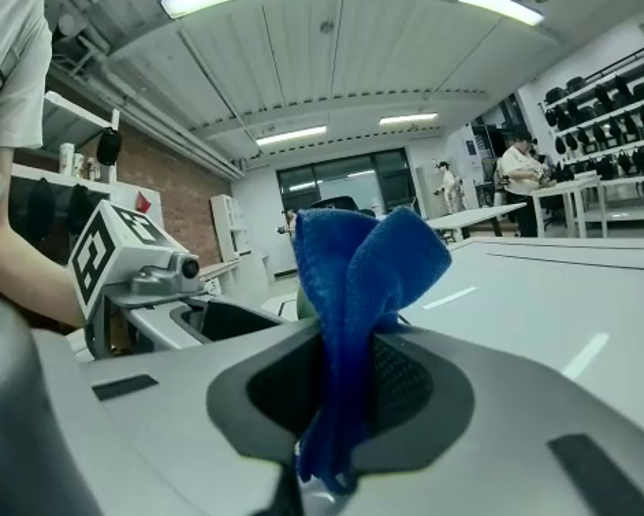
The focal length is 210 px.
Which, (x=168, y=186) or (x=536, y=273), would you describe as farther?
(x=168, y=186)

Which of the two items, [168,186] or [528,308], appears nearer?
[528,308]

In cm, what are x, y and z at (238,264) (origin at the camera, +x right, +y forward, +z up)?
(-124.0, 304.9, -12.4)

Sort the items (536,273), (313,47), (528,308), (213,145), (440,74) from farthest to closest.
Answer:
(213,145), (440,74), (313,47), (536,273), (528,308)

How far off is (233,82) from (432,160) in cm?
413.5

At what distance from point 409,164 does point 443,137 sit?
1119mm

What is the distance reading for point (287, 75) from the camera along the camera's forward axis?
1.920 metres

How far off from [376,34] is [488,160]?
425.6 cm

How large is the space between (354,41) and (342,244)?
2.677 m

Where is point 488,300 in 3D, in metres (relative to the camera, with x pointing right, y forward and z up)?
(0.197, 0.204, -0.060)

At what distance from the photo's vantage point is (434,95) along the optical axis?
98.08 inches

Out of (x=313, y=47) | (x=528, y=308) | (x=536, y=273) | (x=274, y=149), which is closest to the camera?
(x=528, y=308)

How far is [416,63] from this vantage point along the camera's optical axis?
1.822 metres

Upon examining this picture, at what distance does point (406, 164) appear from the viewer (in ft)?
13.245

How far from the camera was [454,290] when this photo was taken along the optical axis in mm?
262

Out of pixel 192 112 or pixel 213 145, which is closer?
pixel 192 112

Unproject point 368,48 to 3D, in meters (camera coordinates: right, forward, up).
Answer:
(0.466, 1.570, 2.359)

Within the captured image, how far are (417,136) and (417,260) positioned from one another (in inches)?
200.60

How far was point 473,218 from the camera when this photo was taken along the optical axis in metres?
1.110

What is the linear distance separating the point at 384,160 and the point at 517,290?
4.580 meters

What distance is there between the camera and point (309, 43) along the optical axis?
143.9 centimetres

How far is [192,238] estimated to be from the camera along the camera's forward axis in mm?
2766

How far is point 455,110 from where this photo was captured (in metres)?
2.990
